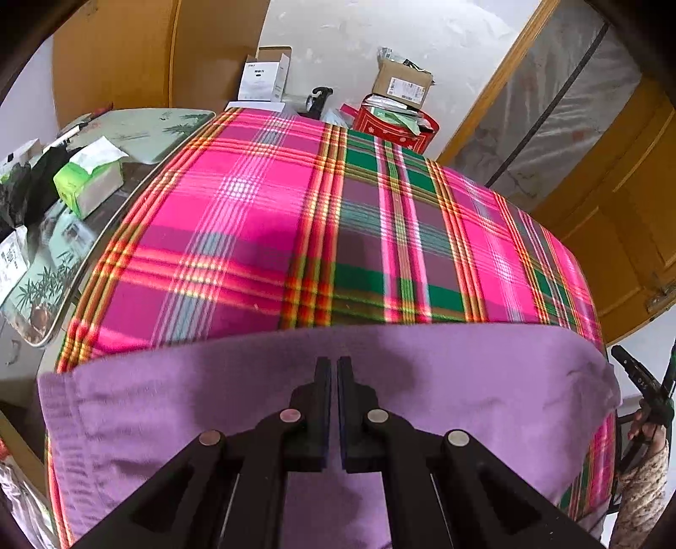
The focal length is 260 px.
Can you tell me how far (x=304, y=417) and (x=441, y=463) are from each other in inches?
1.85

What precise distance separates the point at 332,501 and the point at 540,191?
187.0cm

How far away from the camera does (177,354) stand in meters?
0.115

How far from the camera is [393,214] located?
0.226m

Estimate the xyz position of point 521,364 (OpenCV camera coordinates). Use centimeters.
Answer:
(16.7, 6.1, 18.3)

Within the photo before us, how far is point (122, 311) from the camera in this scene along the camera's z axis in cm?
11.8

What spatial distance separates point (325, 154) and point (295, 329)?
0.199m

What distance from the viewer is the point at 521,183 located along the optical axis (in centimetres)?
119.7

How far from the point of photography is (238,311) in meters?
0.143

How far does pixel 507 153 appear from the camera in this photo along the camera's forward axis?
1077 millimetres

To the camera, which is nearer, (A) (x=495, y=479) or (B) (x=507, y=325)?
(A) (x=495, y=479)

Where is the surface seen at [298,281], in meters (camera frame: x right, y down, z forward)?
(-0.023, -0.010, 0.164)

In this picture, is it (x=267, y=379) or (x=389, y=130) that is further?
(x=389, y=130)

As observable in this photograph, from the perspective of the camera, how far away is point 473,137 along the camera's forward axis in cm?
107.9

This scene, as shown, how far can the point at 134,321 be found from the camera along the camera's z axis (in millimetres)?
119

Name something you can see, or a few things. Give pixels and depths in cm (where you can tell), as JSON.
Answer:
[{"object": "cardboard box", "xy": [402, 82], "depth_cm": 67.4}, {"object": "red tin", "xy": [395, 123], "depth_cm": 70.5}, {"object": "green tissue box", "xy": [91, 178]}, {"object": "side table", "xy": [140, 131]}, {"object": "purple garment", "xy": [254, 397], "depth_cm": 11.9}]

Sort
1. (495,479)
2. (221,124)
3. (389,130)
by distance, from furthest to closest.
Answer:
(389,130) → (221,124) → (495,479)

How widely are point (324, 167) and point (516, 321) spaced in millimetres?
246
